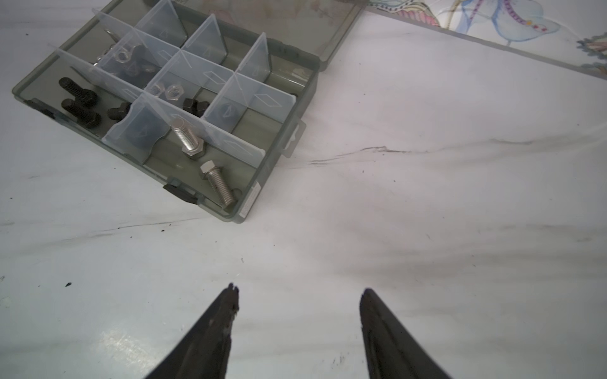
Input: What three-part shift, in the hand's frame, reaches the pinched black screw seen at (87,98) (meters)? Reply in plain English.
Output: In gripper coordinates, the offset from the fingertips to the pinched black screw seen at (87,98) is 0.270 m to the left, 0.051 m up and 0.234 m forward.
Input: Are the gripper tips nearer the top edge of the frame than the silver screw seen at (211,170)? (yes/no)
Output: No.
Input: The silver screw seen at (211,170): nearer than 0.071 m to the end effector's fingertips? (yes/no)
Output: no
